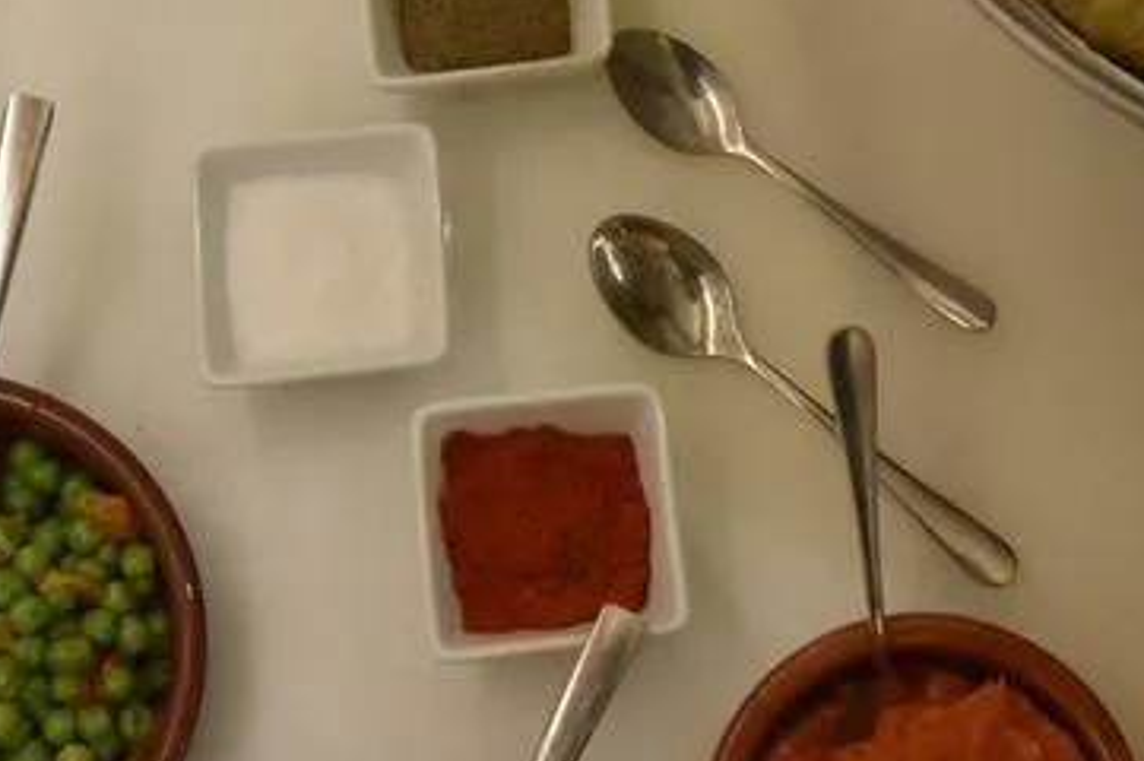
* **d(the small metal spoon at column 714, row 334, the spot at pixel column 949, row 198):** 0.074 metres
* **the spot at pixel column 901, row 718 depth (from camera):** 0.786 metres
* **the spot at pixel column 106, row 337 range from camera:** 0.859 metres
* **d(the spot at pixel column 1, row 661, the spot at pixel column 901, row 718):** 0.222 metres
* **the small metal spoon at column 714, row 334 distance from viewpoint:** 0.849 metres
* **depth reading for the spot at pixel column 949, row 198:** 0.869 metres
